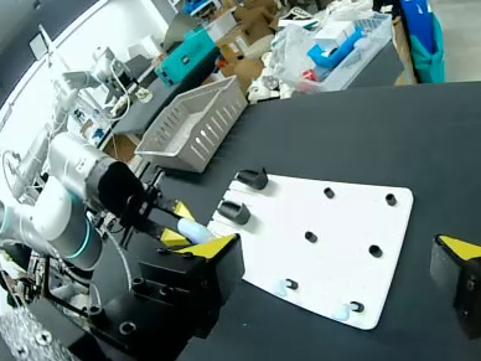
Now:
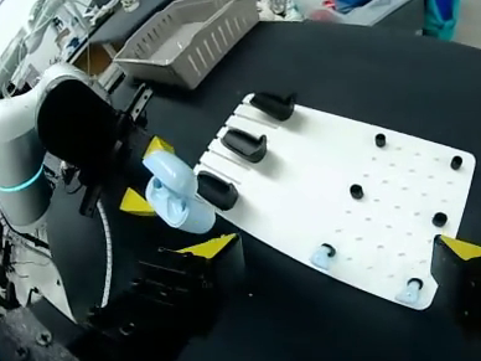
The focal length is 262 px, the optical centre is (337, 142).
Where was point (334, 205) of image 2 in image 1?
[295, 248]
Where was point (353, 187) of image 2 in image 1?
[307, 234]
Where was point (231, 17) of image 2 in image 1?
[220, 108]
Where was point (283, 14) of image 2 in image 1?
[277, 88]
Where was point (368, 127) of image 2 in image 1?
[320, 183]
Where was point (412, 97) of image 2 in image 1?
[360, 149]
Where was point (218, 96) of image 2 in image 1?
[220, 175]
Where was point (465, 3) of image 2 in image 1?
[452, 29]
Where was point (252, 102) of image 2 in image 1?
[238, 178]
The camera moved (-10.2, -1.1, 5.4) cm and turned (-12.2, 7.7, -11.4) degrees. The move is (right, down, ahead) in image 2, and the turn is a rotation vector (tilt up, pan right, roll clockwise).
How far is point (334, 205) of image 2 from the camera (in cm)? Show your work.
In image 1: (295, 248)
Lens distortion: too large to triangulate
Estimated depth ≈ 24.1 cm
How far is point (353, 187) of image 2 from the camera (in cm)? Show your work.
In image 1: (307, 234)
Lens distortion: small
Without the rotation = (307, 234) rotated by (12.2, -7.7, 11.4) degrees = (261, 166)
Shift in x = 261 - 353 = -92 px
Pixels from centre = 261 - 337 = -76 px
Depth = (focal length · move right - pixels from centre · move ahead) / shift = (262 · (-10.2) - (-76) · 5.4) / (-92) = (-2672.4 - (-410.4)) / (-92) = -2262 / (-92) = 24.6 cm
